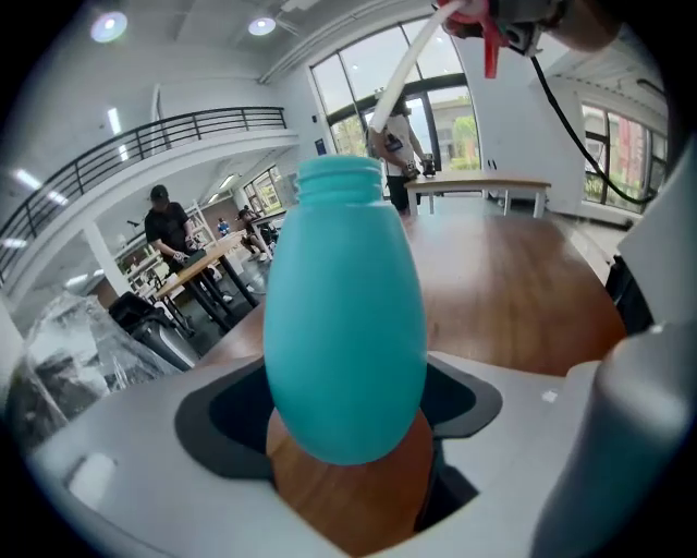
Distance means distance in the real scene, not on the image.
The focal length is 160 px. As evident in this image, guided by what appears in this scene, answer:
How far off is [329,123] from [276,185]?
2.493 metres

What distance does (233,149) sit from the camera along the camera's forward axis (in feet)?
8.688

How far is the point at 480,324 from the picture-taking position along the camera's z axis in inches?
5.78

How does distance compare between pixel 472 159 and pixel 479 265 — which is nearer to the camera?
pixel 479 265

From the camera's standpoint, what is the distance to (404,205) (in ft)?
5.043

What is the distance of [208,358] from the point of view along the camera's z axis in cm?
20.9

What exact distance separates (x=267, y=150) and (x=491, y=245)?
5.205 metres

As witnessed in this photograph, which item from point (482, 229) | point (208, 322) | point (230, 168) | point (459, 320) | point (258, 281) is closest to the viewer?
point (459, 320)

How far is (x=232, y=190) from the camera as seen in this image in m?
4.947

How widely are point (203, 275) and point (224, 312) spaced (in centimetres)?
53.4

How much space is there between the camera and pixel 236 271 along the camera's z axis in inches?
103.88

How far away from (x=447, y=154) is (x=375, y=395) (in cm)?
444.7

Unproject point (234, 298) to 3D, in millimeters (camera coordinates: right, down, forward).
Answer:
(-1525, 310, 1945)

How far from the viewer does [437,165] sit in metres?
3.050

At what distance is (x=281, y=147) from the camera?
375.3 centimetres

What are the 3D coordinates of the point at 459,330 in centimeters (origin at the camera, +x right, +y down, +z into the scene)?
(11.7, 5.9, 15.1)

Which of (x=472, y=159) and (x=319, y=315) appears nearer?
(x=319, y=315)

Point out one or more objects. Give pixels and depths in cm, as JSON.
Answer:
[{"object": "spray bottle", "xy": [342, 328], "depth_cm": 4.6}]
